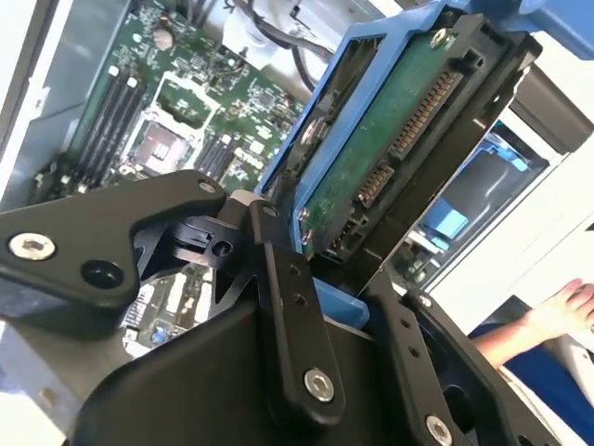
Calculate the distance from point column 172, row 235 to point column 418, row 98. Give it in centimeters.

7.9 cm.

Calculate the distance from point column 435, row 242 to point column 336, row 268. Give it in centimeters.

30.9 cm.

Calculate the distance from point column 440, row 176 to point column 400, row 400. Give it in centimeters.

5.8 cm.

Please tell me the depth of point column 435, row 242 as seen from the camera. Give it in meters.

0.391 m.

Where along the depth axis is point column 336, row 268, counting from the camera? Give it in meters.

0.114 m.

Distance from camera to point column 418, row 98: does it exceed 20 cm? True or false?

False.

